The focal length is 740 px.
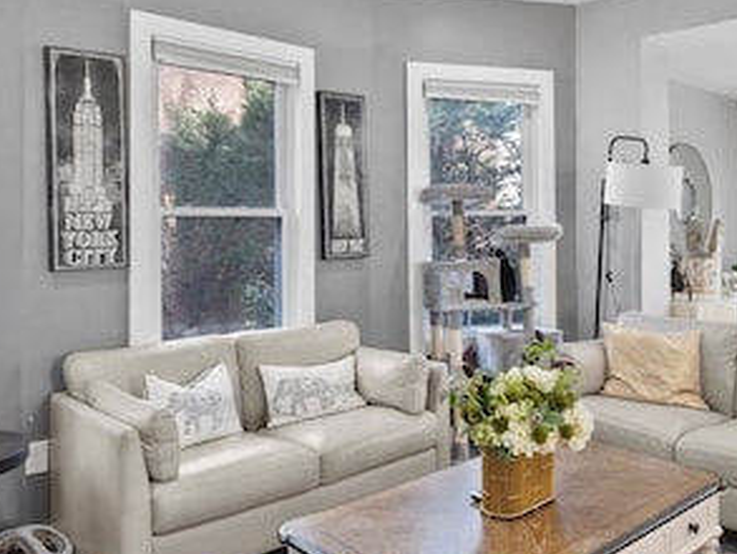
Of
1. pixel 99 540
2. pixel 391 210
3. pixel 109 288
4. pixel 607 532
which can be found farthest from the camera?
pixel 391 210

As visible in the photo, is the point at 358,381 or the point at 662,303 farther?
the point at 662,303

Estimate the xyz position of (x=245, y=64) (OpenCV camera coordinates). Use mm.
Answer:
(-600, -1068, 3694)

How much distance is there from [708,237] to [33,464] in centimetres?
437

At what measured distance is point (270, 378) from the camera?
3378mm

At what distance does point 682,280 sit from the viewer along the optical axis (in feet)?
17.1

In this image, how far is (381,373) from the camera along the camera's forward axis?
357 centimetres

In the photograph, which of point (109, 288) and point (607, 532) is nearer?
point (607, 532)

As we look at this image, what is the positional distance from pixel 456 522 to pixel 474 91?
2909 mm

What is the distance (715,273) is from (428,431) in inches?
114

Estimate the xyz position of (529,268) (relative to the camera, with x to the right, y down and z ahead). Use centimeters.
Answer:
(95, -6, 424)

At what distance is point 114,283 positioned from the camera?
3336 millimetres

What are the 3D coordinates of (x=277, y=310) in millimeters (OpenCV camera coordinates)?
(-455, 165, 3959)

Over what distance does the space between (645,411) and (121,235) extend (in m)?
2.46

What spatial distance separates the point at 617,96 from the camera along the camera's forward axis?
4.29 m

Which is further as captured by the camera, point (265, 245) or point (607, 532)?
point (265, 245)

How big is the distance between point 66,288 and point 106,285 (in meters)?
0.16

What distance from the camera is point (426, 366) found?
3.51 metres

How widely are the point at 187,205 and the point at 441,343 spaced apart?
1.56 m

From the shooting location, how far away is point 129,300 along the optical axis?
3.38 metres

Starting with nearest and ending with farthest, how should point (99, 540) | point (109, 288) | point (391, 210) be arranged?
point (99, 540), point (109, 288), point (391, 210)

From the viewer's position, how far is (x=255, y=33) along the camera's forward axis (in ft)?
12.2

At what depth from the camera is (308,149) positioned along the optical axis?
3.88 meters
